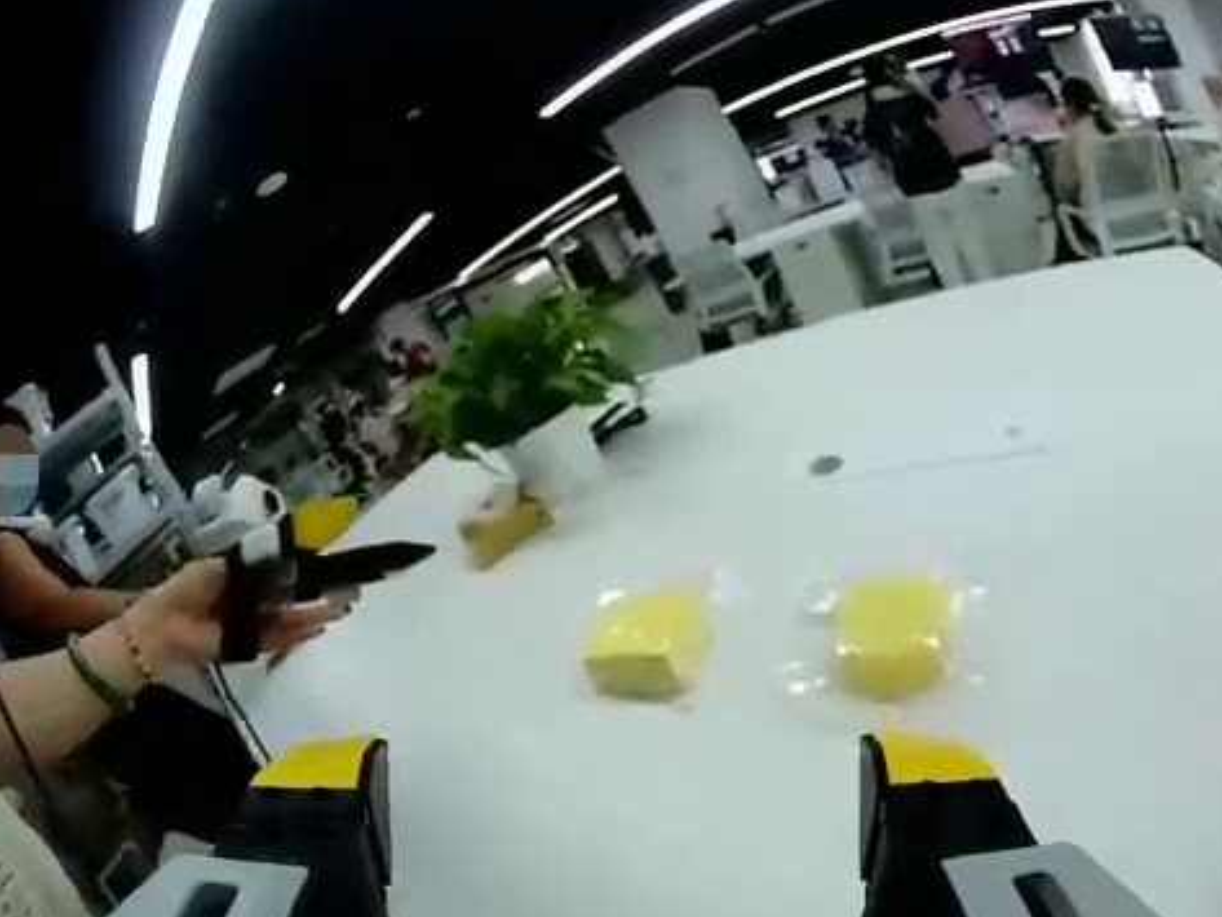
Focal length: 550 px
Counting pixel rows from the top of the image, which of the squarer block near x=652, y=639 or the potted plant near x=528, y=386 has the lower row index?

The potted plant.

Suppose the squarer block near x=652, y=639 is to be moved into the rounder block near x=895, y=634's column of the photo. Is the needed shift toward the right?

Yes.

A gripper sweeps horizontally across the image from the right edge to the left edge. Which does it pass first, the small round port near x=825, y=466 or the potted plant near x=528, y=386?

The small round port.

After a horizontal mirror of the image, is the potted plant near x=528, y=386 found to the right or left of the rounder block near x=895, y=634?

Right.

If the camera may only move in a straight line, which of the small round port near x=825, y=466 or the rounder block near x=895, y=634 is the longer trip to bump?

The small round port.

Would a gripper entering from the right border of the photo reach the small round port near x=825, y=466 sooner than one entering from the left border?

Yes.

